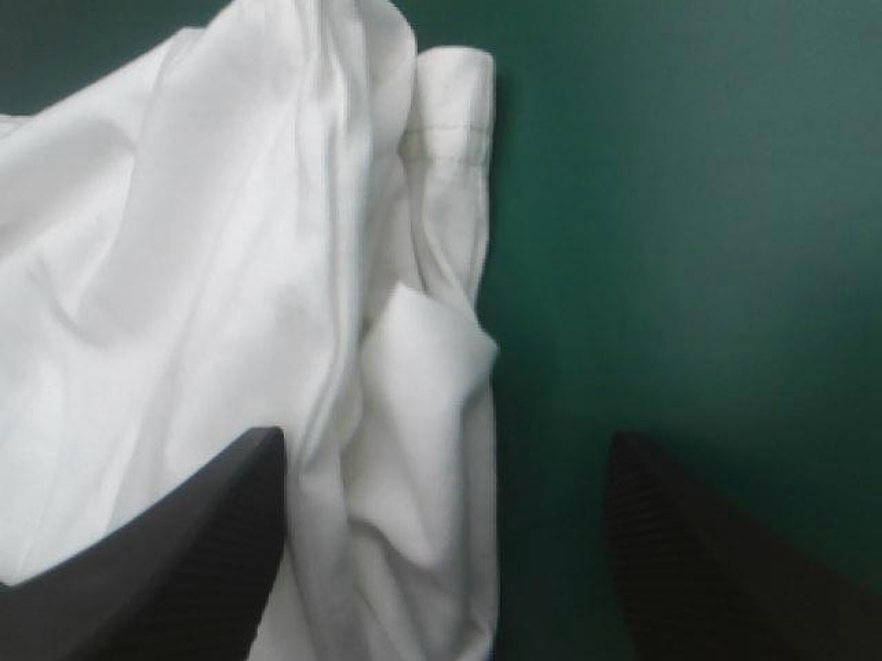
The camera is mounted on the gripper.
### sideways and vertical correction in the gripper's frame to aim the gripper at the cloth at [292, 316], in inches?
left 1.1 in / up 1.1 in

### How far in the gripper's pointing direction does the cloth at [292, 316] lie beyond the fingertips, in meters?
around 0.011 m

